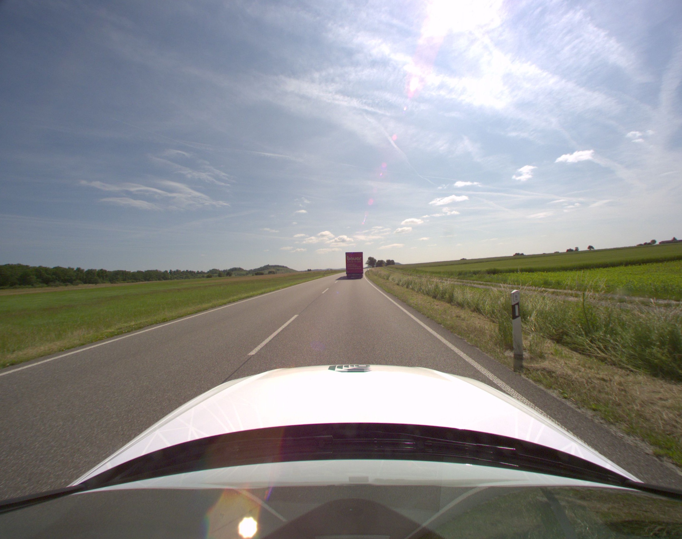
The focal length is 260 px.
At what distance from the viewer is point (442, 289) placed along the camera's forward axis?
12.6 metres

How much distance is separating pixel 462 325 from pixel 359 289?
1290 centimetres

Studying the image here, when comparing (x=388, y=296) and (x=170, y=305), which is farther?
(x=170, y=305)

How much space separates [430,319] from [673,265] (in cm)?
3238

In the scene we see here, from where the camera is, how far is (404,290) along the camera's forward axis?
1660cm

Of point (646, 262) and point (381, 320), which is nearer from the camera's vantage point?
point (381, 320)

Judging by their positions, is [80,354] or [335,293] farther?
[335,293]

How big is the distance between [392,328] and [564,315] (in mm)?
3726

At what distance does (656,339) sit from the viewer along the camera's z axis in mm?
3740

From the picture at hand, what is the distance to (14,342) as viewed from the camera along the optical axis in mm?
9328

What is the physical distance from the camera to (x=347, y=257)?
3705 centimetres

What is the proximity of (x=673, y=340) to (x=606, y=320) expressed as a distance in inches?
48.2

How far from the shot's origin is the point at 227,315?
884 cm

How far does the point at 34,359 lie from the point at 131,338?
1.52 metres

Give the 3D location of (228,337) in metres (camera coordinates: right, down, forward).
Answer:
(-2.69, 1.58, 5.84)

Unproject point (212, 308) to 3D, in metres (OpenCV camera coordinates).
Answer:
(-5.72, 1.72, 10.96)

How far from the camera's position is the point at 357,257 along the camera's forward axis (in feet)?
121

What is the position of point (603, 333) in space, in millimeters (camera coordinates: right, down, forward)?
(4596, 1145, 4552)

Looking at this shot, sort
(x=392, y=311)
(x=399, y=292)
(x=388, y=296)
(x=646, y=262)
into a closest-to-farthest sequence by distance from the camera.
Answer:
(x=392, y=311) < (x=388, y=296) < (x=399, y=292) < (x=646, y=262)

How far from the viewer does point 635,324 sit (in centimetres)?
410

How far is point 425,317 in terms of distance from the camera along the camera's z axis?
7810 millimetres

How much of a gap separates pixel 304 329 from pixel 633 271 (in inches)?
1069

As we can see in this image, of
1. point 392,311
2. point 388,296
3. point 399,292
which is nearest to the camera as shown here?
point 392,311
